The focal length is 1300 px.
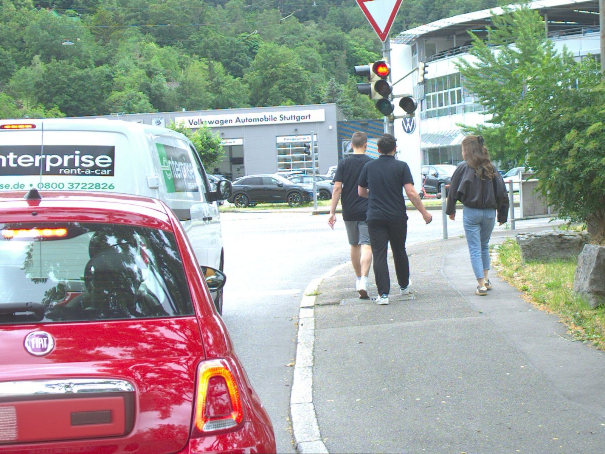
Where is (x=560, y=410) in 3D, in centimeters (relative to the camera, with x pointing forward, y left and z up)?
(783, -156, -110)

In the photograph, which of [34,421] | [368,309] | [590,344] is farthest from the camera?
[368,309]

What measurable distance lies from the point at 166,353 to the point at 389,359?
5.81m

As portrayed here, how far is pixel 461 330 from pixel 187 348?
693 cm

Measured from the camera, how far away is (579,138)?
18024mm

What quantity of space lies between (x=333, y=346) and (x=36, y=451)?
6.93 metres

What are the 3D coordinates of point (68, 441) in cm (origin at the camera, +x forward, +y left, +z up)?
(414, 75, -68)

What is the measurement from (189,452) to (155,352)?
35 cm

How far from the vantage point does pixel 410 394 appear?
8.54 m

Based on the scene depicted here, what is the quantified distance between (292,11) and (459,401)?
29550mm

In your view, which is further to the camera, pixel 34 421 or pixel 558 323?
pixel 558 323

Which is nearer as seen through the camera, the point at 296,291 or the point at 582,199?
the point at 296,291

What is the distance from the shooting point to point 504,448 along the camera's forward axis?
683 centimetres

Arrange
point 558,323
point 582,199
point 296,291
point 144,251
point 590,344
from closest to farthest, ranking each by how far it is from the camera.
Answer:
point 144,251 → point 590,344 → point 558,323 → point 296,291 → point 582,199

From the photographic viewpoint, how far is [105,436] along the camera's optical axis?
4.08 m

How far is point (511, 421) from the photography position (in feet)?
24.7

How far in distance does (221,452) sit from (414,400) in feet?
13.8

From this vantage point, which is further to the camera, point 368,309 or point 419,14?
point 419,14

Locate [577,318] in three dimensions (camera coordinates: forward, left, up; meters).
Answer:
(11.00, -2.33, -0.78)

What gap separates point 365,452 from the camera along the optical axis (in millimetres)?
6981

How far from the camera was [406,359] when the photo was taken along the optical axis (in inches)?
386

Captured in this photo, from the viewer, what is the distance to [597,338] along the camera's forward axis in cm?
1015

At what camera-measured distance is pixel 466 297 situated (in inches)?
529
